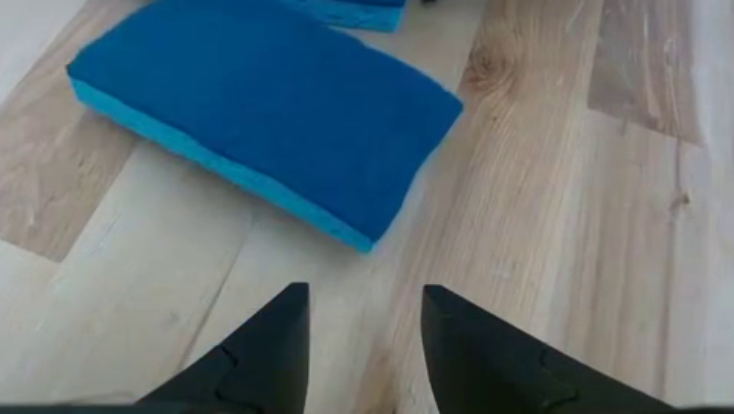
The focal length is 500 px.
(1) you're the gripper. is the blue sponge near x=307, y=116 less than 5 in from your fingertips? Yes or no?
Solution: Yes.
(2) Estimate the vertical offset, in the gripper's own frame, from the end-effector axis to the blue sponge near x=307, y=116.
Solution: 1.3 in up.
